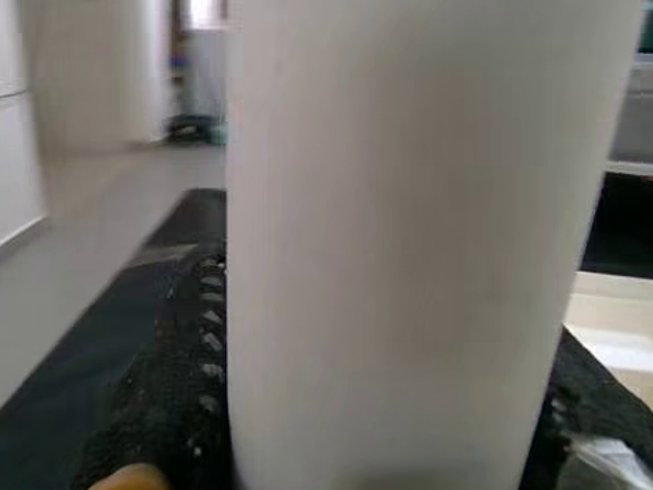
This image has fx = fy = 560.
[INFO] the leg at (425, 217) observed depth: 0.051 m
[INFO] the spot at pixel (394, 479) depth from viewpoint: 0.055 m
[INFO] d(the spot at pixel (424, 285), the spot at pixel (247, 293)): 0.017 m
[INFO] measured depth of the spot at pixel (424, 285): 0.051 m
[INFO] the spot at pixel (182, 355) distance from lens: 0.062 m
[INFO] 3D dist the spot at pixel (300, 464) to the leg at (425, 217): 0.027 m
